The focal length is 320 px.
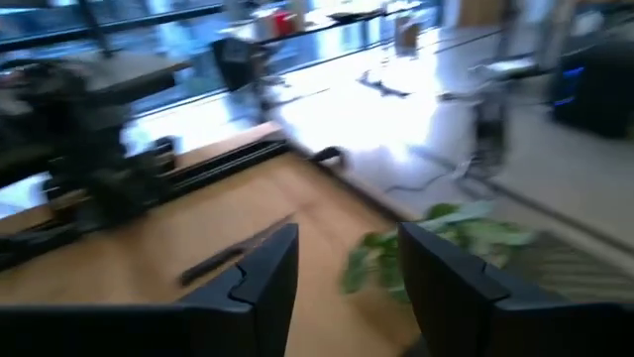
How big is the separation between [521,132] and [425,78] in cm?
134.7

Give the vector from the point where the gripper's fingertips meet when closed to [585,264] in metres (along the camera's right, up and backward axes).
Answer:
(0.208, -0.052, -0.155)

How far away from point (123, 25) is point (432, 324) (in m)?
3.877

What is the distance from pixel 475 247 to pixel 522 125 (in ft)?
8.656

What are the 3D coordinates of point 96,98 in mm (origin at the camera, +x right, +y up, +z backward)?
(-314, 111, -438)

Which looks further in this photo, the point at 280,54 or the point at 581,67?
the point at 280,54

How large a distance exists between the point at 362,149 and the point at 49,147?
210.8cm

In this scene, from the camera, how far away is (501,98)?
1709 millimetres

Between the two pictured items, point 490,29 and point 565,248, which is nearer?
point 565,248

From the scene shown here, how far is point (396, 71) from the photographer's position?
373.3cm

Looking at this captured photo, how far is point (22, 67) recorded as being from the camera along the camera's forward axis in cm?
42.0

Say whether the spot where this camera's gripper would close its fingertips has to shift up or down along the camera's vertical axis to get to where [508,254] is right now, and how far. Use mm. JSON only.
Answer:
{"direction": "down", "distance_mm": 48}

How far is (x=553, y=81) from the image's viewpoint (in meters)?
2.376

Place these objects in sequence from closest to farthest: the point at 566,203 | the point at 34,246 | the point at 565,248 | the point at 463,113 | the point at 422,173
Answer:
the point at 565,248, the point at 34,246, the point at 566,203, the point at 422,173, the point at 463,113

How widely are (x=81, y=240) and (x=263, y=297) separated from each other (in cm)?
65.8

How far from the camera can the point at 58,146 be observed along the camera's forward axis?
432 millimetres

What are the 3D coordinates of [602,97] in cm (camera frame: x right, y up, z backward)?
(190.4, 55.5, -216.5)

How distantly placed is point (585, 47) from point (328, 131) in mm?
1902

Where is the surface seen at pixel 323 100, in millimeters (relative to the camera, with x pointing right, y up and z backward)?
(-3, 801, -3279)

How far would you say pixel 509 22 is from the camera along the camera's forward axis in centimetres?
327.4

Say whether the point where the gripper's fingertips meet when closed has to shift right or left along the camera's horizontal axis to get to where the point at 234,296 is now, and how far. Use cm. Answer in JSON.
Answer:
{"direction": "left", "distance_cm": 2.7}

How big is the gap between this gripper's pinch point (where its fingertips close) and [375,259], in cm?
28.6

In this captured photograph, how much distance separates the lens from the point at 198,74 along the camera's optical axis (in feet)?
11.542

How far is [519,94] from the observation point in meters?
2.926

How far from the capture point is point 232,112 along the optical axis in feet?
10.530

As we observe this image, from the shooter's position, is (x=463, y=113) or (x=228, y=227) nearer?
(x=228, y=227)

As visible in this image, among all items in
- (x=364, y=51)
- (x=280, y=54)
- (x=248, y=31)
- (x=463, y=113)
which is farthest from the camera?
(x=364, y=51)
